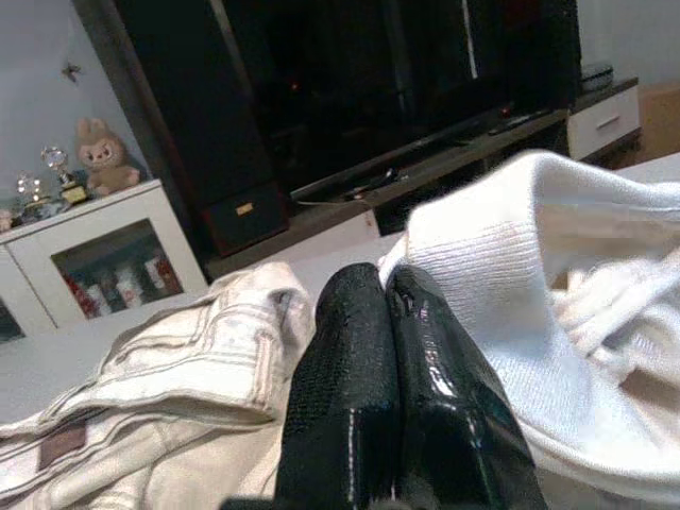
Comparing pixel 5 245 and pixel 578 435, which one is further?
pixel 5 245

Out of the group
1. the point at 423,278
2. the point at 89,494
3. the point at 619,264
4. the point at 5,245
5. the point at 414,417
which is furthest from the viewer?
the point at 5,245

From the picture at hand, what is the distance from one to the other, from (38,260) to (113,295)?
219 mm

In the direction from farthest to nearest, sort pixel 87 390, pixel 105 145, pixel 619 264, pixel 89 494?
1. pixel 105 145
2. pixel 87 390
3. pixel 89 494
4. pixel 619 264

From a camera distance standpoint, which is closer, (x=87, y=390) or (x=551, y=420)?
(x=551, y=420)

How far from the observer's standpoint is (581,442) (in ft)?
0.34

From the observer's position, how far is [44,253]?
104.2cm

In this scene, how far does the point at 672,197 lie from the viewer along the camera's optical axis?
0.13 meters

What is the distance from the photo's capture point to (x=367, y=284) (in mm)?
90

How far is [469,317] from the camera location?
0.331 ft

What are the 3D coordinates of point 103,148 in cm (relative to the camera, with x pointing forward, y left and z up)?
(132.1, 74.3, 33.4)

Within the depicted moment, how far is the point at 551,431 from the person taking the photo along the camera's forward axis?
102 mm

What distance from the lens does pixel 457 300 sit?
0.10 meters

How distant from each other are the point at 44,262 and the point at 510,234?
48.24 inches

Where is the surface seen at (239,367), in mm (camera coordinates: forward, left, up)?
(300, 72, -79)

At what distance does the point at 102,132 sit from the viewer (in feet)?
4.41

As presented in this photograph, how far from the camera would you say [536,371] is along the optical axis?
0.346 ft

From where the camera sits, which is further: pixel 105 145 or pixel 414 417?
pixel 105 145

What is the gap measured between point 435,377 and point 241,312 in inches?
11.12

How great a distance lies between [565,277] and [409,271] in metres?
0.08

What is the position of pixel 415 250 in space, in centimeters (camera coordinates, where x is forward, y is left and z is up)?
(9.9, -1.7, 0.1)

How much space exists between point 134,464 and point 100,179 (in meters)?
1.27

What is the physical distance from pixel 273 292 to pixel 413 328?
28.6cm
